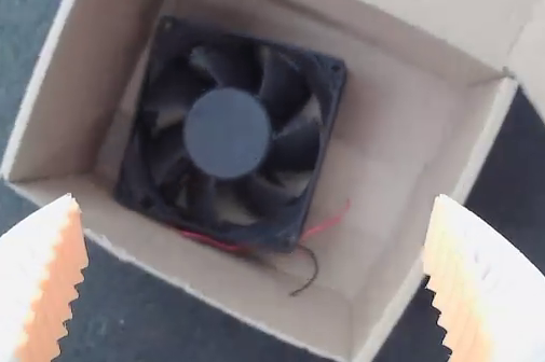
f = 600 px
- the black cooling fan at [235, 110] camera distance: 0.279 m
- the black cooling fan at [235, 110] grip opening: 0.094 m
